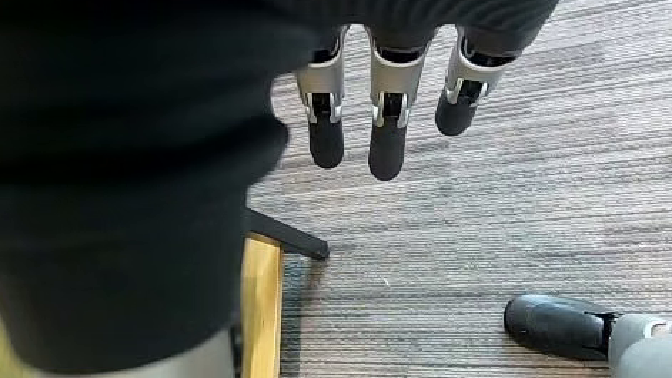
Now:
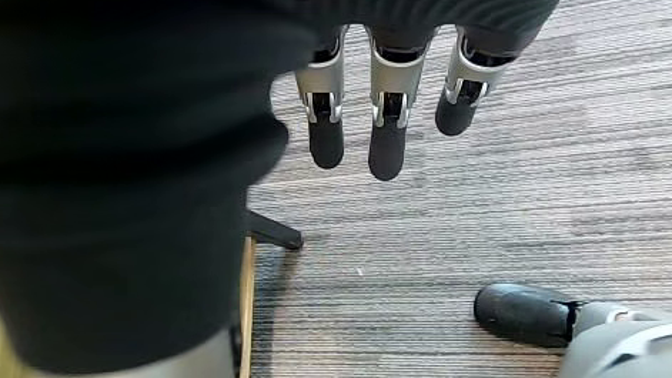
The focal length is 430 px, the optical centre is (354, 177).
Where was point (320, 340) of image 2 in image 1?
[347, 350]
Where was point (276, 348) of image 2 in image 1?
[304, 358]
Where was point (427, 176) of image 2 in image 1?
[453, 185]
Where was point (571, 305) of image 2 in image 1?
[606, 317]
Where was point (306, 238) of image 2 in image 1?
[332, 248]
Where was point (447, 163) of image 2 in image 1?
[473, 172]
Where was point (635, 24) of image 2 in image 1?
[665, 30]
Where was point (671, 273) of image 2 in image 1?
out of view
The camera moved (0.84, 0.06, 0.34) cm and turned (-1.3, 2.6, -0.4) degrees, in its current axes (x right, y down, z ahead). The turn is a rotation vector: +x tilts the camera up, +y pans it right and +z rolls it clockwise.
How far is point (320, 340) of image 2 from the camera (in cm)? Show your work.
Same point in image 1: (347, 350)
Lens distortion: small
Without the rotation = (347, 350) rotated by (1.3, -2.6, 0.4) degrees = (326, 339)
Shift in x = 326 - 320 = 6 px, too small to triangulate
Estimated depth ≈ 56.5 cm
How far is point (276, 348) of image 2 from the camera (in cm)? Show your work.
Same point in image 1: (304, 358)
Lens distortion: small
Without the rotation = (304, 358) rotated by (1.3, -2.6, 0.4) degrees = (283, 347)
Shift in x = 283 - 276 = 7 px, too small to triangulate
Estimated depth ≈ 57.9 cm
